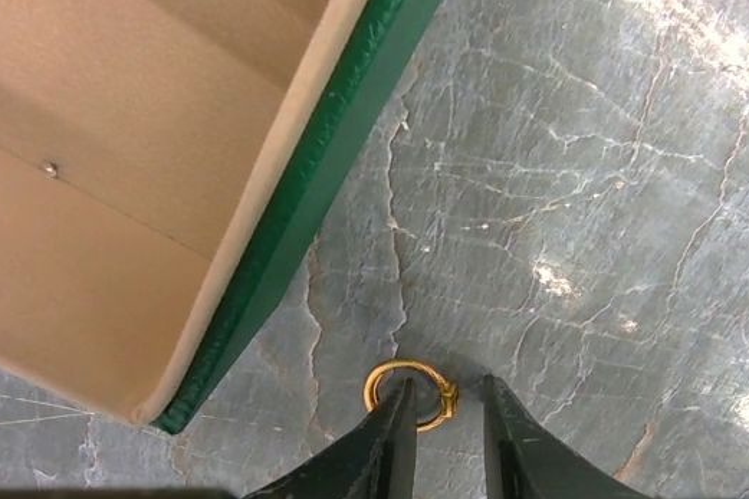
The straight-line distance between the gripper tips and the green jewelry box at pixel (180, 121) is 3.5 inches.
